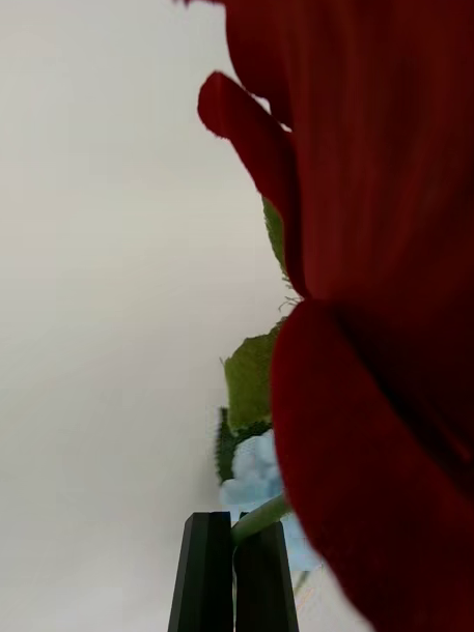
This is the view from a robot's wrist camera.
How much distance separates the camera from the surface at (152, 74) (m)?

Approximately 0.270 m.

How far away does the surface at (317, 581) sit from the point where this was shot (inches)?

13.4 in, roughly.

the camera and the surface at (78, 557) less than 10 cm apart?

no

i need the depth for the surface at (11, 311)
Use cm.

It's 25.8 cm away.

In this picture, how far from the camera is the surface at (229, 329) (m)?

Close to 0.300 m.

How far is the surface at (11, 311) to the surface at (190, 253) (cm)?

I get 12.2 cm.

